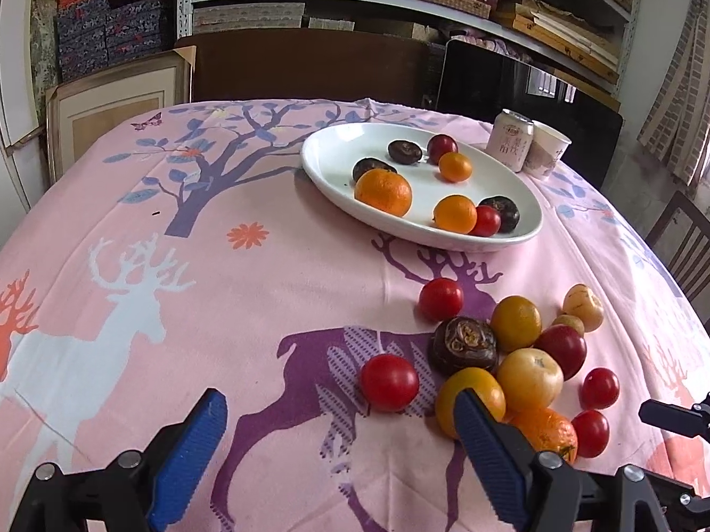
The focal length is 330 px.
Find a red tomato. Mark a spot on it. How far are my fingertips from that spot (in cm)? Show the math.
Where the fingertips would meet: pixel (338, 392), depth ≈ 13.1 cm
Red tomato: pixel (390, 383), depth ≈ 15.6 cm
Forward = object depth - fingertip depth = 15.6 - 13.1 = 2.5 cm
Right of the fingertips ≈ 2.5 cm
Down from the fingertips ≈ 0.2 cm
Total distance = sqrt(forward^2 + right^2 + down^2) = sqrt(2.5^2 + 2.5^2 + 0.2^2) = 3.5 cm
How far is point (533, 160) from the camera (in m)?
0.412
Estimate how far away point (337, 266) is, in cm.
23.3
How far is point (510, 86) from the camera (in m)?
0.864
